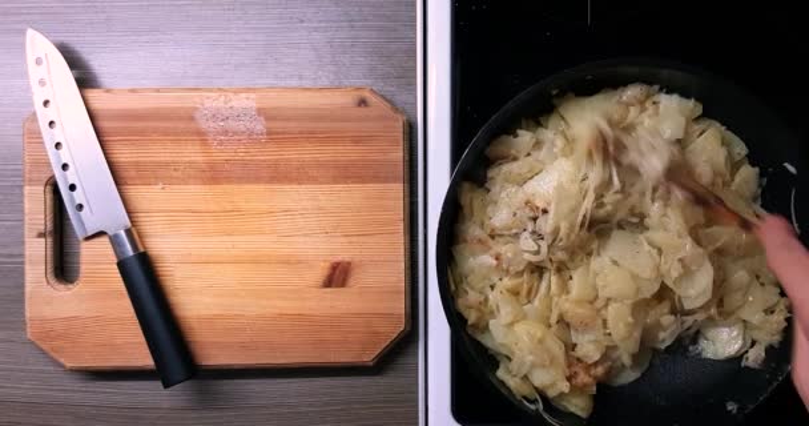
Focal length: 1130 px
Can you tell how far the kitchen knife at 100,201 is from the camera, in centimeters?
89.0 centimeters.
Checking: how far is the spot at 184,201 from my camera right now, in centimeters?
90.0 centimeters.
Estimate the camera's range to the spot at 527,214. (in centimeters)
78.2 centimeters.
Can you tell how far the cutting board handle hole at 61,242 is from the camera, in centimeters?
92.0 centimeters.
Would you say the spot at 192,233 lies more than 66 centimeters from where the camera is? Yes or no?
Yes.
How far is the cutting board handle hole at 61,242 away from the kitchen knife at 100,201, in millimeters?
60 millimeters.
